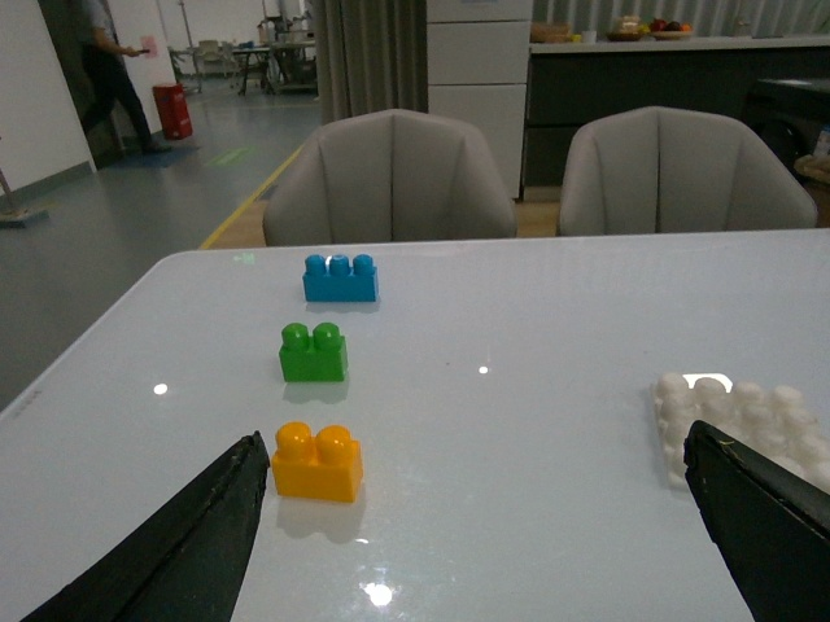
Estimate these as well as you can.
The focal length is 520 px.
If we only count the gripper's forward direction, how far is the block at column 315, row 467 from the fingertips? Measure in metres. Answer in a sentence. Counting only the direction the gripper points, the block at column 315, row 467 is ahead of the jaw tips by 0.207m.
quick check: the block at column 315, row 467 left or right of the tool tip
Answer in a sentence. The lateral correction needed for the block at column 315, row 467 is to the left.
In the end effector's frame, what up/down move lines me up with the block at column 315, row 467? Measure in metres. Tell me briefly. Move the gripper 0.226m down.
